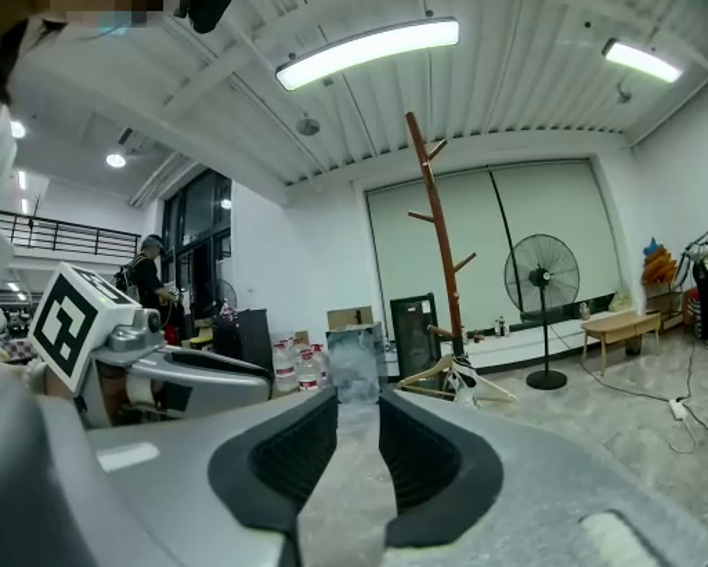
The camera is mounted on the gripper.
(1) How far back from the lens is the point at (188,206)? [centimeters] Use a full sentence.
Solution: Looking through the camera, the point at (188,206) is about 435.1 centimeters away.
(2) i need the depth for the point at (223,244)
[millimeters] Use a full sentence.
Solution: From the lens, the point at (223,244) is about 3904 millimeters away.
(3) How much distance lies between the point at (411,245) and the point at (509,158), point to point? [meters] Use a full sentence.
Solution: distance from the point at (411,245) to the point at (509,158) is roughly 1.737 meters
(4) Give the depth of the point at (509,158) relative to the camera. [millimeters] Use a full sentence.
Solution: Along the camera's viewing axis, the point at (509,158) is 2064 millimeters out.
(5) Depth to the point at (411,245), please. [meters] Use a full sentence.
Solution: The range from the camera to the point at (411,245) is 2.571 meters.
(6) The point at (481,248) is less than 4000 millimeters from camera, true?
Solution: yes
